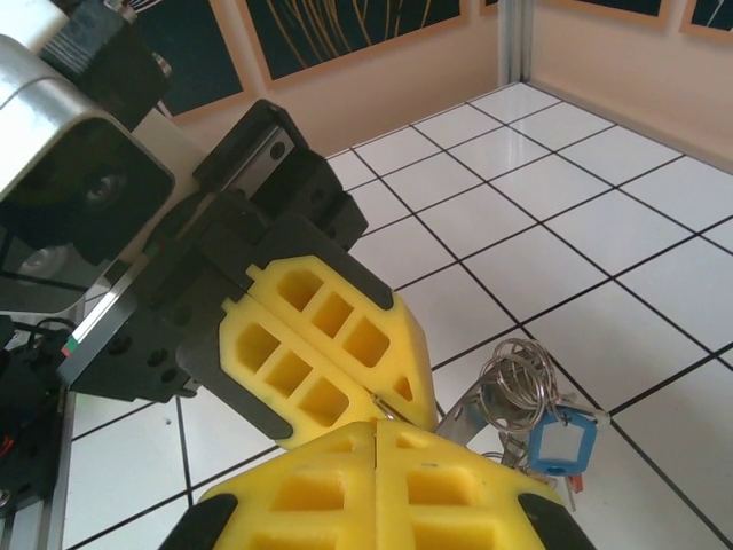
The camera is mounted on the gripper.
- Roughly how far is the point at (180, 211) from the point at (127, 81) in the actual scene? Answer in inches. Round it. Number only.
= 2
- distance from camera to the point at (127, 81)? Answer in inches. Round it. Number only.
= 3
- Camera-to-point at (154, 317) range? Answer in inches. Round it. Number only.
= 5
- Is the point at (619, 150) more than 10 in from where the picture was taken? (yes/no)
= yes
- How far is the point at (112, 470) from where the picture was taken? Answer in inches. Round it. Number only.
= 15
- Which one is more distant from the lens: the point at (454, 36) or the point at (222, 501)?
= point at (454, 36)
- Give the depth of the point at (180, 211) relative to the camera. Answer in inches. Round it. Number only.
= 5
- how far the point at (619, 150) from the point at (154, 317)
Answer in inches. Round it. Number only.
= 23
